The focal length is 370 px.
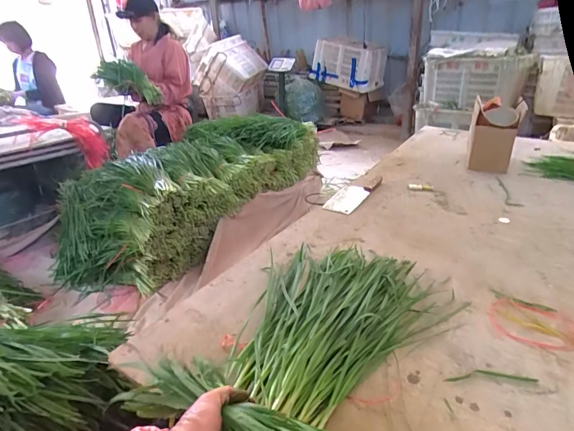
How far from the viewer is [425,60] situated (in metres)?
2.44

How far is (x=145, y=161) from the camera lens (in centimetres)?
145.5

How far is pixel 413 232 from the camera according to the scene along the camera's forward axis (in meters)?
0.94

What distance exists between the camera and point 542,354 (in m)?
0.57

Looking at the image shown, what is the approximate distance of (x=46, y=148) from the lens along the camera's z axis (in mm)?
1633

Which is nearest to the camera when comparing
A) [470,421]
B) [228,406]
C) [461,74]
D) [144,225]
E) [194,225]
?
[228,406]

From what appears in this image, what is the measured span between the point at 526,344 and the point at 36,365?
2.709 feet

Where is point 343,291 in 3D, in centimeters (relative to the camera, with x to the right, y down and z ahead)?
(10.1, 13.7, 67.1)

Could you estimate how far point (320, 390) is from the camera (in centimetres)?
49.7

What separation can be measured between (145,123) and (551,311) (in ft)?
6.37

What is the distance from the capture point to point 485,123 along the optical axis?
1.24 meters

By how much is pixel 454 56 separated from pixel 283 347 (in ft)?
7.95

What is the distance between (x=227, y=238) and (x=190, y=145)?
0.48m

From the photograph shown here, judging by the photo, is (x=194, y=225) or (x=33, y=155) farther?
(x=33, y=155)

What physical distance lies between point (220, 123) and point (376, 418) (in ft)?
5.71

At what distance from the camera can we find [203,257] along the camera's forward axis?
59.73 inches

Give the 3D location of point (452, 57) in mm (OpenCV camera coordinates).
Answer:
(1051, -1002, 2367)

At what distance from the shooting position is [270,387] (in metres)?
0.49

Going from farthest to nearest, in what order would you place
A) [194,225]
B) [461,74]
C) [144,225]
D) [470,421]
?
[461,74] → [194,225] → [144,225] → [470,421]

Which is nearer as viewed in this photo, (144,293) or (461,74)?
(144,293)

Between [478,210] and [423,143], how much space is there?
0.70 m

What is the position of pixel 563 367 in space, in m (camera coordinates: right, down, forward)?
(0.408, 0.223, 0.549)
